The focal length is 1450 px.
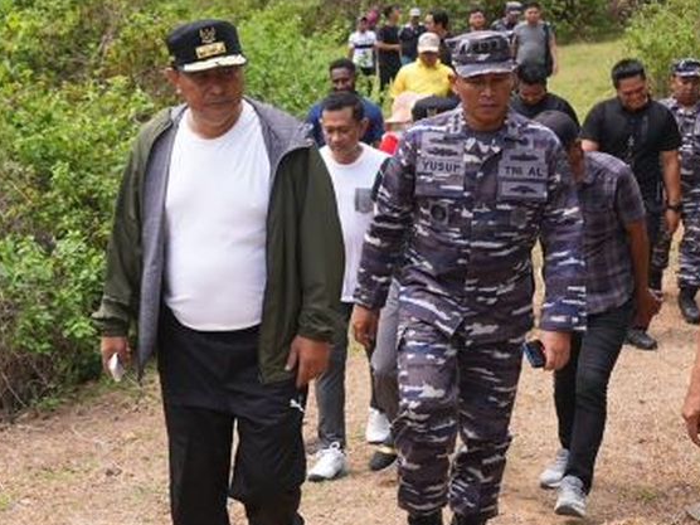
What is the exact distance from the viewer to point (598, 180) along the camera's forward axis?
248 inches

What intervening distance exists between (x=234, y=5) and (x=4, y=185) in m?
17.5

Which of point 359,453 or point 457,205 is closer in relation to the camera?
point 457,205

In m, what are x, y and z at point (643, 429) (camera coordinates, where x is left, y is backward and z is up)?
(-1.58, -7.74, -0.91)

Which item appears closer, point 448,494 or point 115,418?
point 448,494

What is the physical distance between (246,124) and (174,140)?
9.2 inches

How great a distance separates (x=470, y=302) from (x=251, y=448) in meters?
0.93

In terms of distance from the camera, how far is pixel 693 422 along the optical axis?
425 centimetres

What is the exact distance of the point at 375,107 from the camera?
338 inches

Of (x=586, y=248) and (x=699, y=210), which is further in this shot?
(x=699, y=210)

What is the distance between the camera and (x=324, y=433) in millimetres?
7147

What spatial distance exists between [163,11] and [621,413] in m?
9.11

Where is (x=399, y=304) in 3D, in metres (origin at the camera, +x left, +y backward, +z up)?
(-0.18, -5.33, -0.15)

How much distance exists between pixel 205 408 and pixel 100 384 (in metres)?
4.42

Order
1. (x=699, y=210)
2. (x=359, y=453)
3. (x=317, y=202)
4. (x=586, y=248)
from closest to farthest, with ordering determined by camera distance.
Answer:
(x=317, y=202) < (x=586, y=248) < (x=359, y=453) < (x=699, y=210)

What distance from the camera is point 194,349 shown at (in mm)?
4679

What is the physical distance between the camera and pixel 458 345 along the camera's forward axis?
5.10 m

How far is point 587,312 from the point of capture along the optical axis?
6151 mm

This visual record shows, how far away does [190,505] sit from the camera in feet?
15.6

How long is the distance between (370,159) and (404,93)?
452 centimetres

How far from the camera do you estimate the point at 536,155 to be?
5.02 meters

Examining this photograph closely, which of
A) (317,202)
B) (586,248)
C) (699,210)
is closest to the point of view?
(317,202)

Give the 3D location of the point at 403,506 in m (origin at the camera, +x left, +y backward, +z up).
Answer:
(-0.19, -5.25, -0.88)
